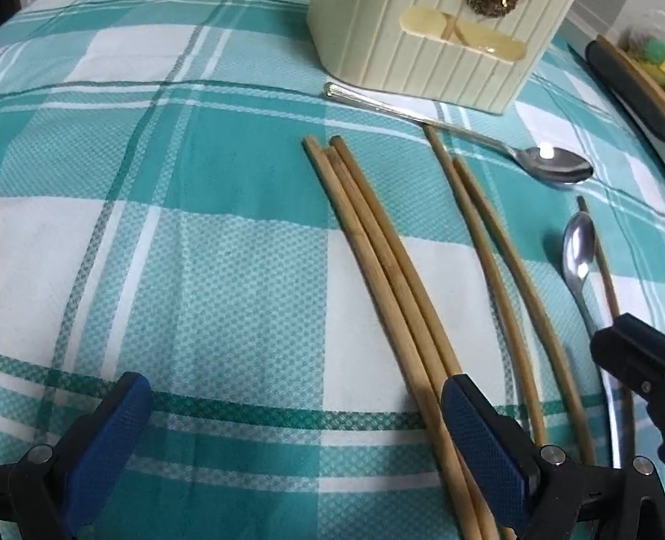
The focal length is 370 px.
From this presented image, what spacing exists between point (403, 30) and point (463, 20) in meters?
0.039

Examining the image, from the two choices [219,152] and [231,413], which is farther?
[219,152]

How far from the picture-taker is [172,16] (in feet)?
0.738

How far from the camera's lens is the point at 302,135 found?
0.177 m

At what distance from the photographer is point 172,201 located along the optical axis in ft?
0.460

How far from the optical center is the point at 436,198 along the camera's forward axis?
0.584ft

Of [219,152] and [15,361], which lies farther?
[219,152]

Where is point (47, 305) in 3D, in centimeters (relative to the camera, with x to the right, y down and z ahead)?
(-10.5, 1.3, 10.6)

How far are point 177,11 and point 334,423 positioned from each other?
31.9 cm

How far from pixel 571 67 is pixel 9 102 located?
2.285 ft

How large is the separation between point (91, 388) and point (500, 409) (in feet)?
0.496

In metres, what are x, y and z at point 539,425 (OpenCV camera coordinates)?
(0.088, 0.063, 0.125)

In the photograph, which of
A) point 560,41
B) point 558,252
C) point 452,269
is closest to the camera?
point 452,269

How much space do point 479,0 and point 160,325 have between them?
23.2 cm

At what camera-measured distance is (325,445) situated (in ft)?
0.360

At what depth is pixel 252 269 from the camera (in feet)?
0.440

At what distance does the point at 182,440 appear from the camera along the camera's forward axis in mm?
99

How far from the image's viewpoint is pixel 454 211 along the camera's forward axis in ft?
0.579

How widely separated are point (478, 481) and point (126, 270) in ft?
0.448

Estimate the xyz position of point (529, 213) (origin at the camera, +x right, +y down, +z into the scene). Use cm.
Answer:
(11.8, -3.3, 19.4)

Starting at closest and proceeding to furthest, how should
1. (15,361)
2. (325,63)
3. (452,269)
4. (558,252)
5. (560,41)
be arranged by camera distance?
(15,361), (452,269), (558,252), (325,63), (560,41)

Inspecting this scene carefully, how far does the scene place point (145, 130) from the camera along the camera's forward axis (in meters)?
0.156
